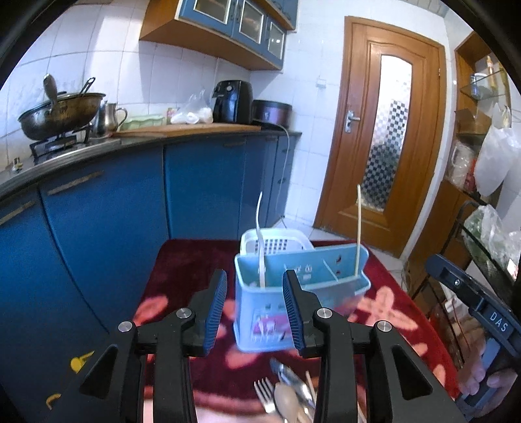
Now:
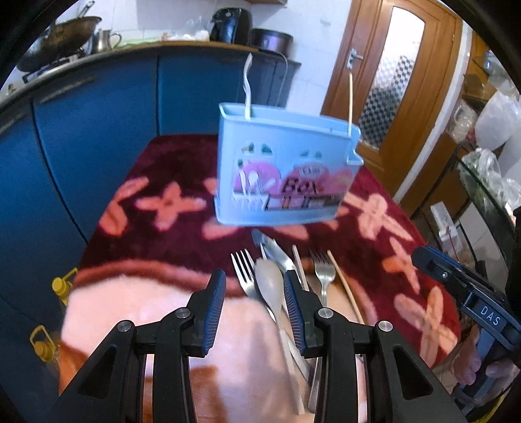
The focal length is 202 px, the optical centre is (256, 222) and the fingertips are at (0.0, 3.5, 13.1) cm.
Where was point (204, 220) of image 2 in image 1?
[226, 349]
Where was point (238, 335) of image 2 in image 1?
out of view
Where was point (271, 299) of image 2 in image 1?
[287, 414]
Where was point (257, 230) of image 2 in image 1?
[274, 359]
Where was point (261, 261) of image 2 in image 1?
[279, 385]
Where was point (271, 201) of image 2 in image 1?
[286, 335]
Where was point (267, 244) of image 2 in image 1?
[284, 371]
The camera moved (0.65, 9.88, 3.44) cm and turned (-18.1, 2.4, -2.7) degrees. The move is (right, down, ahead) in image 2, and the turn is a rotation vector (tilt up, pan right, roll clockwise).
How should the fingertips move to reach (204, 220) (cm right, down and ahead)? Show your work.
Match in image 1: (226, 349)
Lens distortion: too large to triangulate
Estimated depth ~ 25.8 cm
Right of the camera ~ -6.8 cm
Down from the camera ~ -0.3 cm
From the fingertips = (right, down, depth) - fingertips = (-6.8, -0.3, 25.8) - (0.0, 3.5, 13.1) = (-6.8, -3.8, 12.7) cm
Between the fingers? no
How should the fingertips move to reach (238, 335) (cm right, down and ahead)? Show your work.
Match in image 1: out of view, so can't triangulate
Estimated depth ~ 16.2 cm
Right of the camera ~ -1.6 cm
Down from the camera ~ 10.3 cm
From the fingertips = (right, down, depth) - fingertips = (-1.6, 10.3, 16.2) - (0.0, 3.5, 13.1) = (-1.6, 6.8, 3.1) cm
Between the fingers? no
